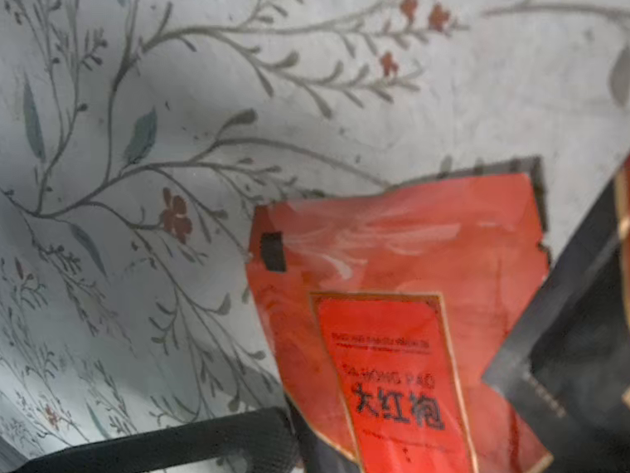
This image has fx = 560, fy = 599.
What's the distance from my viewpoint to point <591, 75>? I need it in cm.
7.3 centimeters.
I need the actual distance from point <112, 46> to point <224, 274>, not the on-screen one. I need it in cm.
6.4 centimeters.
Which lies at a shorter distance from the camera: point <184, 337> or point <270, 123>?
Point <270, 123>.
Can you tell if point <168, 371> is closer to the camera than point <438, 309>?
No.
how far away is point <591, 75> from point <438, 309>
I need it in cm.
4.9 centimeters.
